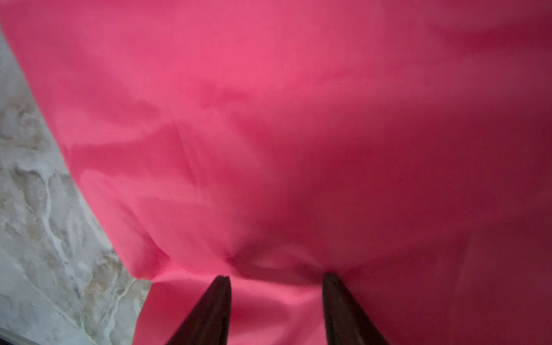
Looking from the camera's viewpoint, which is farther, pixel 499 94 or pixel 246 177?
pixel 246 177

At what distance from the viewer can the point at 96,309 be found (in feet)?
0.58

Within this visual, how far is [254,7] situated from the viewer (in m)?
0.06

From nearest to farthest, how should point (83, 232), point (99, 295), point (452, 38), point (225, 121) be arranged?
point (452, 38) → point (225, 121) → point (83, 232) → point (99, 295)

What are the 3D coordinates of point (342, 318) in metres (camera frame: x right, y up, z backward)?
(0.022, -0.045, -0.072)

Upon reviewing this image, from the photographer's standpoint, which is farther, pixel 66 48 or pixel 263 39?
pixel 66 48

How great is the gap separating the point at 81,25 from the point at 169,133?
0.169 feet

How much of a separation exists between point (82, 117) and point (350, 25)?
127 mm

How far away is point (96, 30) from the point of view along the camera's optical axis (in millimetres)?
83

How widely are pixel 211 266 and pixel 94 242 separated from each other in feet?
0.30

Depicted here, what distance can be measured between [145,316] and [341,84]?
168mm

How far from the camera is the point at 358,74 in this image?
0.07 m

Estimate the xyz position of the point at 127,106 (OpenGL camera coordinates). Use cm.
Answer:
(-6.4, 2.7, -9.2)

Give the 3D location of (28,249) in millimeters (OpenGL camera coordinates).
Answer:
(-203, -58, -179)

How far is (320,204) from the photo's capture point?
8.8cm

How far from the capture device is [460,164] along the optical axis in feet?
0.22

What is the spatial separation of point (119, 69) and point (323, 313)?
0.13 meters

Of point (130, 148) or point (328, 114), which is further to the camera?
point (130, 148)

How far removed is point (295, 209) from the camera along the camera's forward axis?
0.302 ft

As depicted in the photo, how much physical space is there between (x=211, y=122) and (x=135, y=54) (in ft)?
0.12

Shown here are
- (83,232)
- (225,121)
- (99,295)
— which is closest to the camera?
(225,121)

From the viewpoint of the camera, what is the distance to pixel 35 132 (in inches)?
5.02

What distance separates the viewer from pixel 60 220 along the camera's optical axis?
15.1 cm
